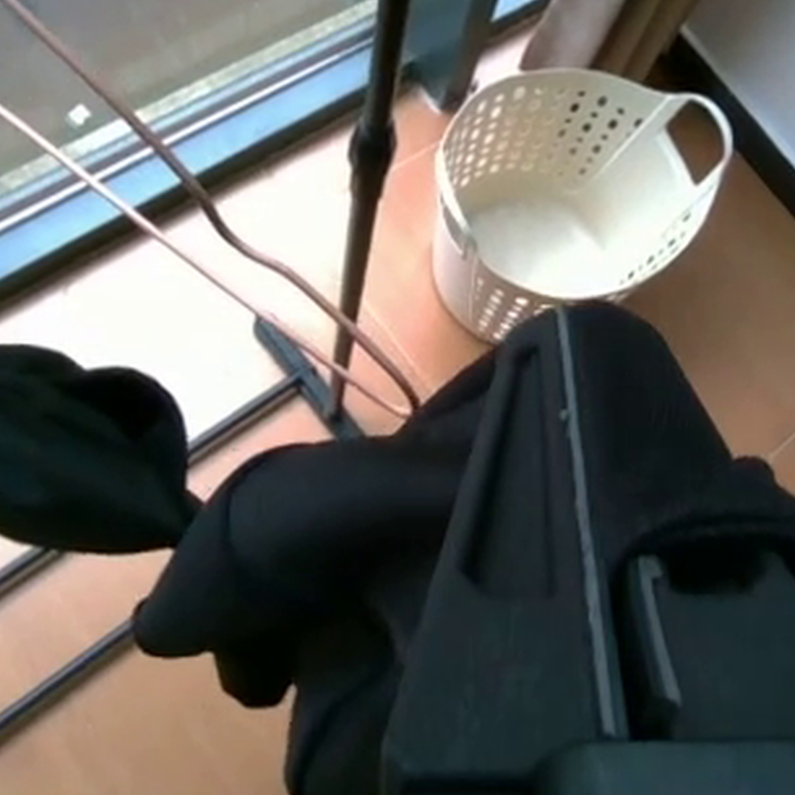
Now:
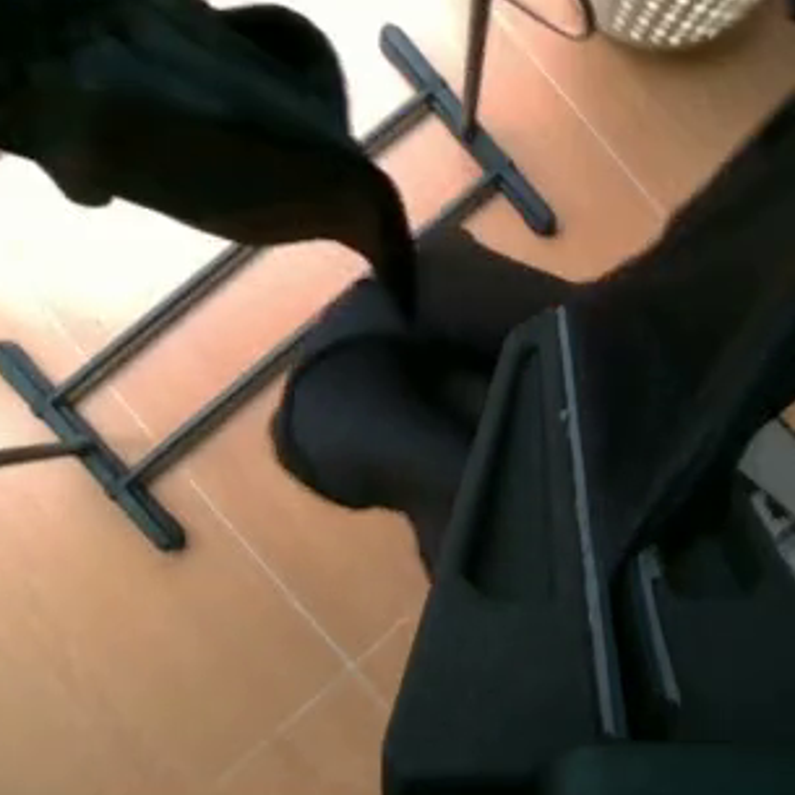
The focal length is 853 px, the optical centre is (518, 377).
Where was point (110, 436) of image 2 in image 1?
out of view
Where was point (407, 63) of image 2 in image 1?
[279, 349]
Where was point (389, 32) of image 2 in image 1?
[263, 323]
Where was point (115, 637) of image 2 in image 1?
out of view
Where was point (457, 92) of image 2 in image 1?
[325, 379]
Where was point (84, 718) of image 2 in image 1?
out of view
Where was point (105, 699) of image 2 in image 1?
out of view
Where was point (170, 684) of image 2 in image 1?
out of view
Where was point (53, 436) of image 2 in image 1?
out of view
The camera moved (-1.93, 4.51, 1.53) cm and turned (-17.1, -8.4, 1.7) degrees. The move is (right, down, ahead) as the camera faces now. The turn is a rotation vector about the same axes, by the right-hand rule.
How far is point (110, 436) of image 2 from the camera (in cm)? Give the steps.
Match in image 1: out of view, so can't triangulate
Depth by eye: about 123.3 cm
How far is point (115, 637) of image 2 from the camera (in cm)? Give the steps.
Match in image 1: out of view, so can't triangulate
Depth by eye: about 122.9 cm
